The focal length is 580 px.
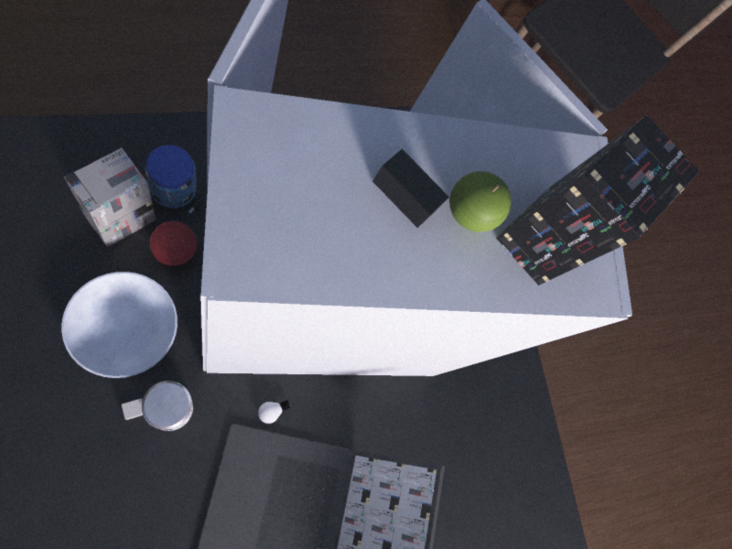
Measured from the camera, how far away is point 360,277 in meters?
0.55

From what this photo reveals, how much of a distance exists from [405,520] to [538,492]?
1.161 feet

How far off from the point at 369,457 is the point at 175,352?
1.276ft

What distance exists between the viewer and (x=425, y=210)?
0.55 m

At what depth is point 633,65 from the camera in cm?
202.6

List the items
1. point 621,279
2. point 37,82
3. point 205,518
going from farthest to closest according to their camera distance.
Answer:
point 37,82, point 205,518, point 621,279

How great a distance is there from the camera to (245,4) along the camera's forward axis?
2227 millimetres

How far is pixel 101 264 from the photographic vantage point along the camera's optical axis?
1041 millimetres

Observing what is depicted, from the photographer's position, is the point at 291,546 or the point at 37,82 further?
the point at 37,82

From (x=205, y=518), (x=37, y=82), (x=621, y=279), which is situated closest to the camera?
(x=621, y=279)

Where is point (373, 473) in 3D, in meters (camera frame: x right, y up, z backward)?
(0.013, -0.341, -0.999)

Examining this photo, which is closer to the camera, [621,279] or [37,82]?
[621,279]

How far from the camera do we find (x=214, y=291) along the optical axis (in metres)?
0.51

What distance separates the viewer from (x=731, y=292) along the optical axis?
2457 mm

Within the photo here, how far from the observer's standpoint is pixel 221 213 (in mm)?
534

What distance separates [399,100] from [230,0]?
74.3cm

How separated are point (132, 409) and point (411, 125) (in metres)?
0.68

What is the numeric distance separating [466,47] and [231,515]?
0.81 metres

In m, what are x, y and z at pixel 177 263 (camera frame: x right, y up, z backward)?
(-0.335, 0.020, -1.033)

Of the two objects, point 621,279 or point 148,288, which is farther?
point 148,288

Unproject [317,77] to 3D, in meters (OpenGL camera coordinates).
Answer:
(-0.183, 0.752, -2.222)

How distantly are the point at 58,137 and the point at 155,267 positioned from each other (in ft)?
1.00

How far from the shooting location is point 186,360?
1.03 meters
